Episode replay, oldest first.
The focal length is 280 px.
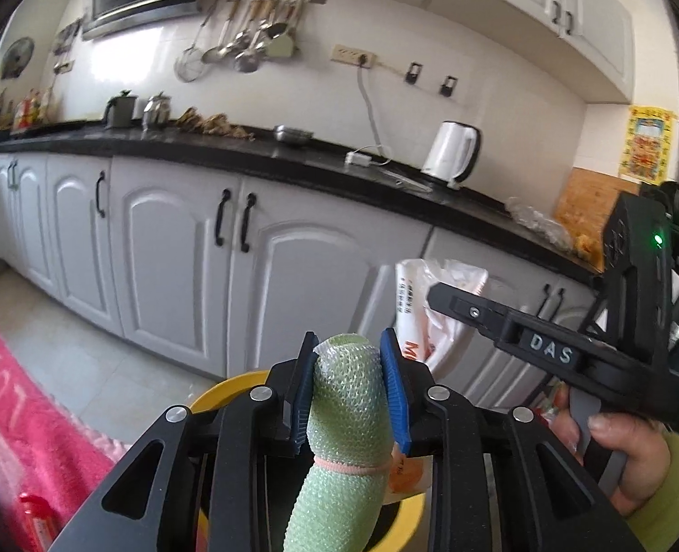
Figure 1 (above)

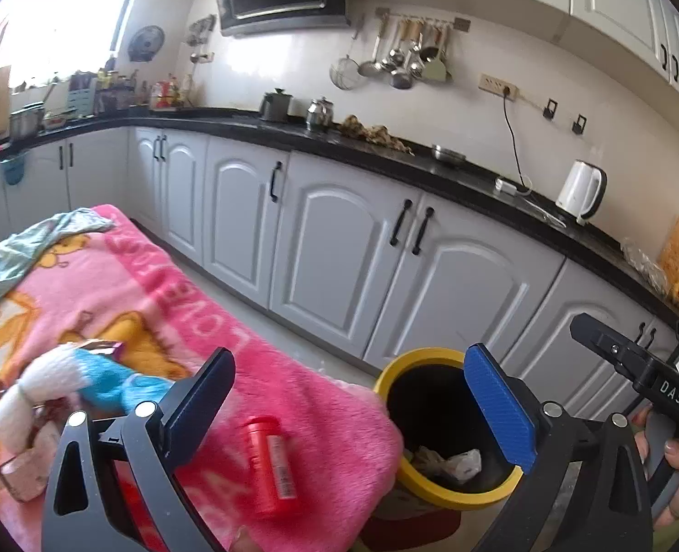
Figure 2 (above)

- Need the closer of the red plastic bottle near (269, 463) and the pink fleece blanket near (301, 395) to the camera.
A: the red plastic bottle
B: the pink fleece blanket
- A
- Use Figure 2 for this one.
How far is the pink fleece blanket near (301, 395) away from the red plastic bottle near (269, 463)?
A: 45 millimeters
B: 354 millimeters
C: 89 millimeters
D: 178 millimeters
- C
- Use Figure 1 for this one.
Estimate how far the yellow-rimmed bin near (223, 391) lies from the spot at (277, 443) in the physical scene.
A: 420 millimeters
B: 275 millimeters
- B
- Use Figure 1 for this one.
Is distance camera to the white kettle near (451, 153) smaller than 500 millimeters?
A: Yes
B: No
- B
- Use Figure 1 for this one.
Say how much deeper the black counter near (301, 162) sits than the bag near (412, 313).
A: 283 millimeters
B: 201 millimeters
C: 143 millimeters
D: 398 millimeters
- A
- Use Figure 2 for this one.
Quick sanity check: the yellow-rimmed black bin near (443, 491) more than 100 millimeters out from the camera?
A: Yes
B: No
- A
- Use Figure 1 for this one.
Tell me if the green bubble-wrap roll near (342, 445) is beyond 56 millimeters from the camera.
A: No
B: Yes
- B
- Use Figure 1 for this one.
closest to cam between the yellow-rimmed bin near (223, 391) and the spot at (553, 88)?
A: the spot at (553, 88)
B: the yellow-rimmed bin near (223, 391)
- B
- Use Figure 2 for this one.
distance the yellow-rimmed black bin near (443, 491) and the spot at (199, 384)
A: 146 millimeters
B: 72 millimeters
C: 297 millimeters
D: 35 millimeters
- C
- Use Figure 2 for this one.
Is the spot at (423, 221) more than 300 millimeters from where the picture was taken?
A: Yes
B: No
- A
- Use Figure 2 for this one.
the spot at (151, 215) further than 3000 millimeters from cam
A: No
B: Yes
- A
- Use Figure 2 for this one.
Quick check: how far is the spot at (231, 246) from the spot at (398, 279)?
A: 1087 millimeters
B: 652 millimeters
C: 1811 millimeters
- B
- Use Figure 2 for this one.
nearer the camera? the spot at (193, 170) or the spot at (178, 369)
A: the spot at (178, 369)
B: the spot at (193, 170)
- A
